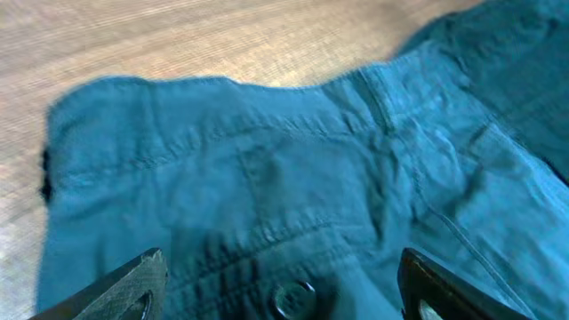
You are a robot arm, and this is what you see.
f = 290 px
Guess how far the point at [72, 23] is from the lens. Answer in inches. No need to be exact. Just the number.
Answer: 6
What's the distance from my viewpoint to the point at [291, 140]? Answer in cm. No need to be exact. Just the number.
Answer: 16
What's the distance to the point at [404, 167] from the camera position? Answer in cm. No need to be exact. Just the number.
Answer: 18
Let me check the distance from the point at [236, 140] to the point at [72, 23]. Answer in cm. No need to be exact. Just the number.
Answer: 12
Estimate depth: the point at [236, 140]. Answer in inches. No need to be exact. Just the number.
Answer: 6
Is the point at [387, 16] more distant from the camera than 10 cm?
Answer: yes
